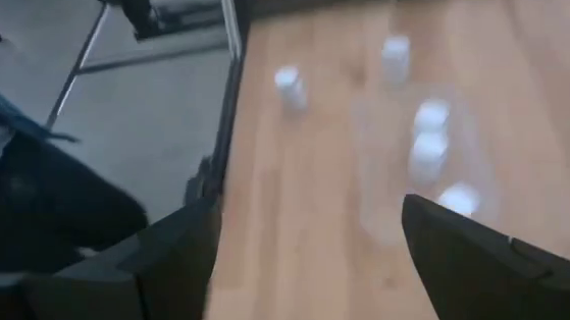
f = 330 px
Q: How far away from the viewer does the surface at x=350, y=173 sit?
(A) 49.1 centimeters
(B) 105.0 centimeters
A: (A) 49.1 centimeters
Q: Report the depth value at the surface at x=157, y=185.
(A) 154.5 centimeters
(B) 266.8 centimeters
(C) 89.4 centimeters
(D) 51.8 centimeters
A: (A) 154.5 centimeters
Q: Is the surface at x=38, y=72 further back in the scene than the surface at x=396, y=264?
(A) Yes
(B) No
A: (A) Yes
